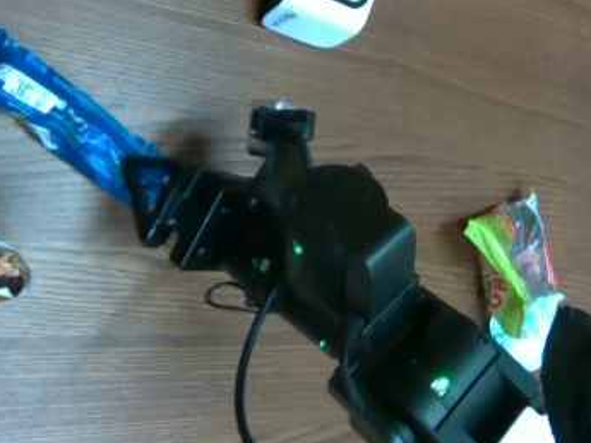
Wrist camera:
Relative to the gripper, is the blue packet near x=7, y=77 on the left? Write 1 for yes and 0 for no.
1

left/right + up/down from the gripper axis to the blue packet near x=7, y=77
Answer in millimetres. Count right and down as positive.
(-168, 62)

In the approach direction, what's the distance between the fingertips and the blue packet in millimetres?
306

